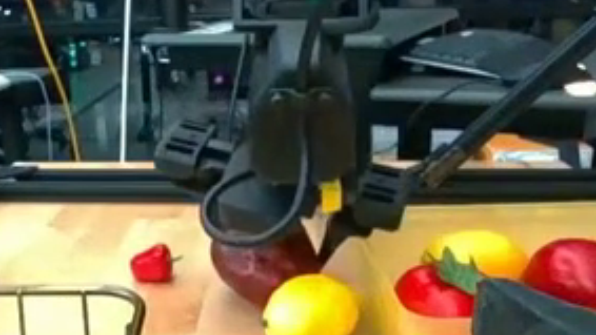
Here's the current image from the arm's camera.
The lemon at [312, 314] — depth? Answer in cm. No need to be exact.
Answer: 45
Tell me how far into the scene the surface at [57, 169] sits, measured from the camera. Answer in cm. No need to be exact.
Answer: 83
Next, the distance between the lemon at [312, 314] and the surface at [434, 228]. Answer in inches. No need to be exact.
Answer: 6
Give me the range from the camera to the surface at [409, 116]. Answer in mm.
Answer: 1121
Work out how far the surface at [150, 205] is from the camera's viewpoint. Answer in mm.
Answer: 757
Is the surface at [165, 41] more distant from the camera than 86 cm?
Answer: yes
